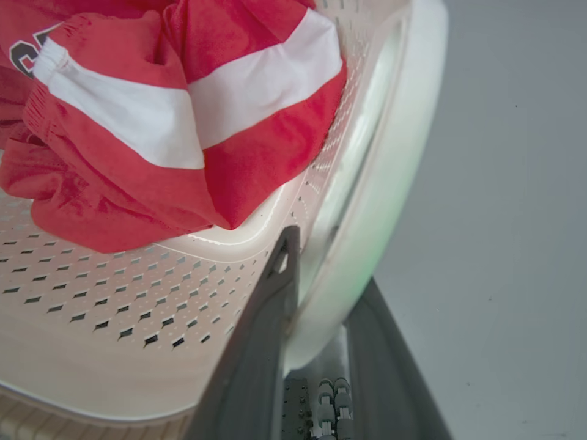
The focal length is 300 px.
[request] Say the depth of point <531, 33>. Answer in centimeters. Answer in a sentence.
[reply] As far as I can tell, point <531, 33> is 38.5 cm from the camera.
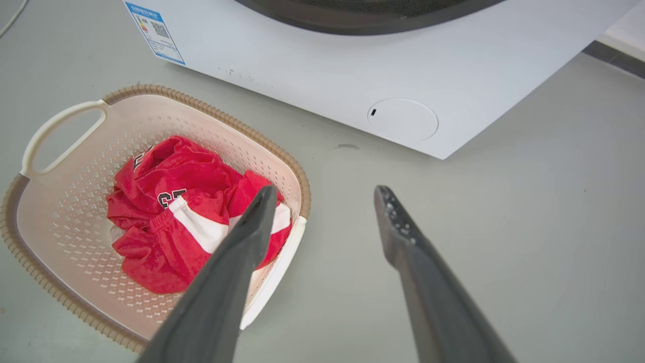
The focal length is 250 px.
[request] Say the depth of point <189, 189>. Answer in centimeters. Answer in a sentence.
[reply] As far as I can tell, point <189, 189> is 35.1 cm from the camera.
